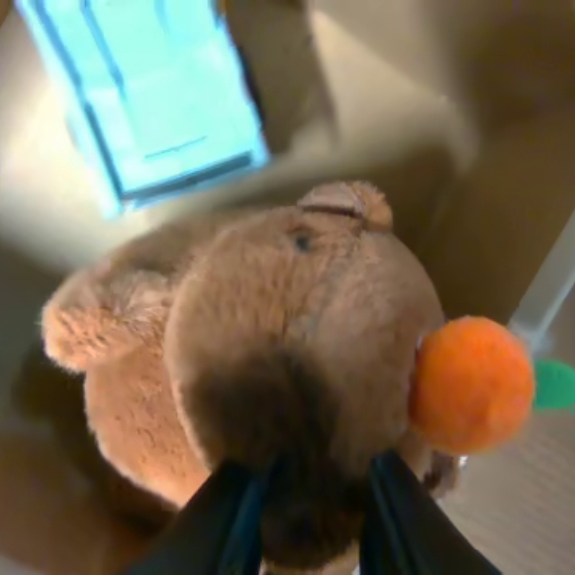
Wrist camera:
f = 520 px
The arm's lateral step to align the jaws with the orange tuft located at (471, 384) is 3 centimeters to the right.
